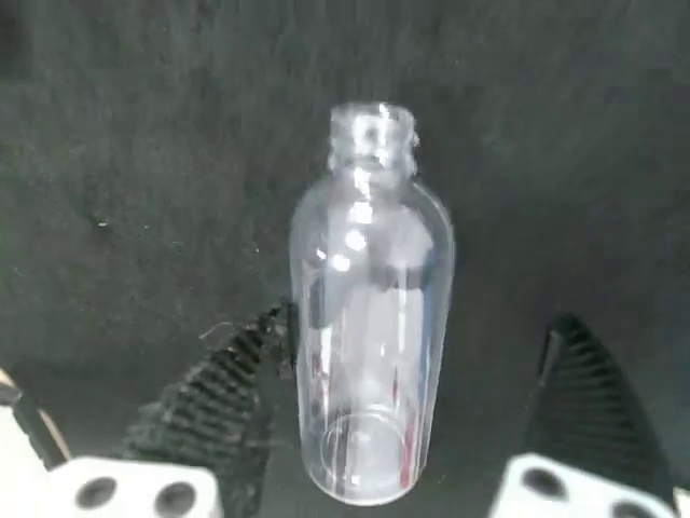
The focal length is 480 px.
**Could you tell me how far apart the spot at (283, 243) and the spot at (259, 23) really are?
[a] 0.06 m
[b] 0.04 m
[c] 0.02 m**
a

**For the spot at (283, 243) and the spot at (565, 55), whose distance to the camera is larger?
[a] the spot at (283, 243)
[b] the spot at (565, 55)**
a

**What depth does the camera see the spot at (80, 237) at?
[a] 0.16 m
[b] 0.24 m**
a

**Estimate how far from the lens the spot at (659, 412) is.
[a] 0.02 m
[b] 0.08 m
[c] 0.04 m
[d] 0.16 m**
d

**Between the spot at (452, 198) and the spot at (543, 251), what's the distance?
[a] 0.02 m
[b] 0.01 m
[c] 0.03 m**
c

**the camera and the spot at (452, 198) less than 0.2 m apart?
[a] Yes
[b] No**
a

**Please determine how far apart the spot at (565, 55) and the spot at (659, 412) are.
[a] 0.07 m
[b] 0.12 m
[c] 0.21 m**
b

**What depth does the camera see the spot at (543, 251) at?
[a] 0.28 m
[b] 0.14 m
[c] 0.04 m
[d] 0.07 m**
b

